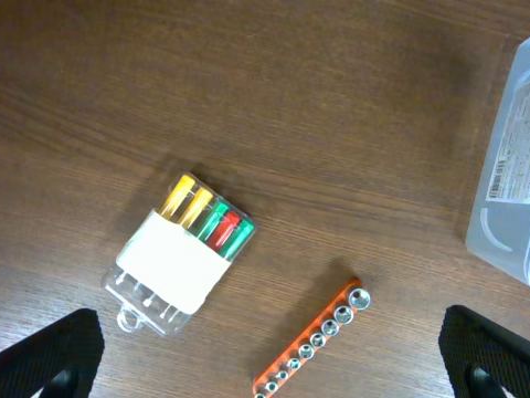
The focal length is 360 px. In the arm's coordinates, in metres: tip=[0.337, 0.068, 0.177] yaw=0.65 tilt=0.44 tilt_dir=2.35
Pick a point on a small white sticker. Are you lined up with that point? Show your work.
Small white sticker: pixel (521, 164)
Where the gripper would land: (287, 237)
Gap right in the image ≈ 0.141 m
Gap up in the image ≈ 0.053 m
Image right, in the arm's axes = (cos(yaw), sin(yaw)) = (cos(0.65), sin(0.65)) = (0.796, 0.605)
Image up, in the arm's axes = (-sin(yaw), cos(yaw)) = (-0.605, 0.796)
Move = gap right × image right + gap up × image up = 0.141 × (0.796, 0.605) + 0.053 × (-0.605, 0.796) = (0.080, 0.127) m
Goal = tip + move = (0.337, 0.068) + (0.080, 0.127) = (0.417, 0.195) m
Distance to move = √(0.080² + 0.127²) = 0.150 m
Lined up (within 0.02 m)? 0.150 ≥ 0.02, so no
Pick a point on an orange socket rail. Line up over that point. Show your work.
Orange socket rail: pixel (266, 377)
Where the gripper would land: (287, 237)
Gap right in the image ≈ -0.015 m
Gap up in the image ≈ -0.106 m
Image right, in the arm's axes = (cos(yaw), sin(yaw)) = (cos(0.65), sin(0.65)) = (0.796, 0.605)
Image up, in the arm's axes = (-sin(yaw), cos(yaw)) = (-0.605, 0.796)
Move = gap right × image right + gap up × image up = -0.015 × (0.796, 0.605) + (-0.106) × (-0.605, 0.796) = (0.052, -0.093) m
Goal = tip + move = (0.337, 0.068) + (0.052, -0.093) = (0.389, -0.025) m
Distance to move = √(0.052² + (-0.093)²) = 0.107 m
Lined up to begin with (within 0.02 m)? 0.107 ≥ 0.02, so no
